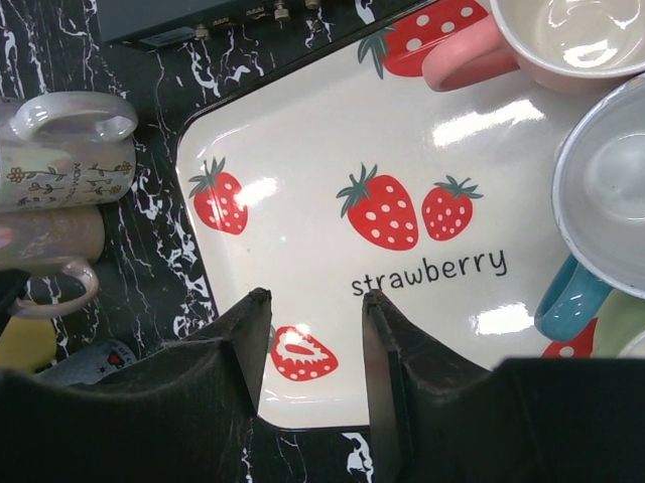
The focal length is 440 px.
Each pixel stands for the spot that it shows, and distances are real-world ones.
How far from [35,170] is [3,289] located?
0.328ft

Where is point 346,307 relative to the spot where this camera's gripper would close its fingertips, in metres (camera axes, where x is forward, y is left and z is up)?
(0.173, -0.021, -0.030)

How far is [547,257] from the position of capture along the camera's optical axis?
0.839 feet

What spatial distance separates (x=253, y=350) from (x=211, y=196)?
0.261 meters

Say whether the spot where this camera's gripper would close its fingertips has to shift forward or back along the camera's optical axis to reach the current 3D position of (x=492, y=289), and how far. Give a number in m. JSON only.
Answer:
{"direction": "forward", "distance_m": 0.124}

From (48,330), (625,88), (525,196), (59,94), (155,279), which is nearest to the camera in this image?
(625,88)

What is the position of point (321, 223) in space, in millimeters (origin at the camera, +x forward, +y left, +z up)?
(321, 0, 13)

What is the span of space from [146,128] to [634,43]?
0.358 meters

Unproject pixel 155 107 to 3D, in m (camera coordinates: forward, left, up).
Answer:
(0.381, 0.143, 0.116)

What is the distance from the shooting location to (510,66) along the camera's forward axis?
0.217m

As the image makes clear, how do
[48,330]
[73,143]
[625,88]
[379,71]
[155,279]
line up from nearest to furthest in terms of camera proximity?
[625,88], [379,71], [73,143], [155,279], [48,330]

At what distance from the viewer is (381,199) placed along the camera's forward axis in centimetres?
29.7

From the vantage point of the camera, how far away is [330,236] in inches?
12.60

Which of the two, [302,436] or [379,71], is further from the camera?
[302,436]

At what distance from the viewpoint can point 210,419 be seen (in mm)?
79

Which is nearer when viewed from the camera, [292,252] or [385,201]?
[385,201]

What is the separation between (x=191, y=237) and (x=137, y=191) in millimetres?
74

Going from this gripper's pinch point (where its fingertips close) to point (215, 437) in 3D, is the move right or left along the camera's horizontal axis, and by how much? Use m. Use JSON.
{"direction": "left", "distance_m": 0.017}

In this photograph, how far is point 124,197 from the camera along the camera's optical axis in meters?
0.416

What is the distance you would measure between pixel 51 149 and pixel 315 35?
21.2 centimetres

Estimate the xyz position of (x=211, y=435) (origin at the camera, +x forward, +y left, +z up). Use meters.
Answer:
(0.080, 0.020, -0.035)

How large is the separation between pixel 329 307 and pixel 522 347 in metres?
0.136

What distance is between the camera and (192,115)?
36.1cm

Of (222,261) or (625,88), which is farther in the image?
(222,261)

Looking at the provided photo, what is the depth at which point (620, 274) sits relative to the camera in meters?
0.159

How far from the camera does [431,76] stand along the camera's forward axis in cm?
18.9

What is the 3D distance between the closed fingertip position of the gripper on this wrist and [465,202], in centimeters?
16.0
